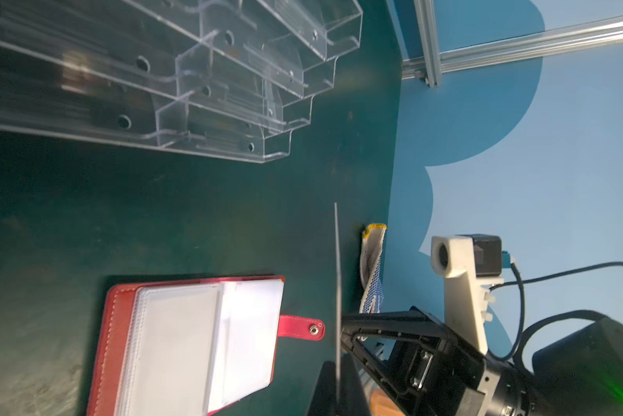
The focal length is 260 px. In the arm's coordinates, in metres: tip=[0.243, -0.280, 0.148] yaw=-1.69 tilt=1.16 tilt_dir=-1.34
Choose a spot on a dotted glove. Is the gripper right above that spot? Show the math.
Dotted glove: at (373, 269)
Going straight down, the gripper lands at: (126, 289)
Error right in the picture ≈ 0.351 m
Error up in the picture ≈ -0.103 m (measured parallel to the ground, though from here the point appears above the landing spot)
Picture right, in the arm's axes = (cos(yaw), sin(yaw)) = (cos(-1.69), sin(-1.69)) = (-0.119, -0.993)
Picture up, in the arm's axes = (-sin(yaw), cos(yaw)) = (0.993, -0.119)
Move = error right × picture right + error up × picture up = 0.351 × (-0.119, -0.993) + (-0.103) × (0.993, -0.119) = (-0.144, -0.336) m
Goal = tip + move = (0.243, -0.280) + (-0.144, -0.336) = (0.099, -0.616) m
Length of the move = √((-0.144)² + (-0.336)²) = 0.366 m
Lined up (within 0.02 m)? 0.366 ≥ 0.02, so no
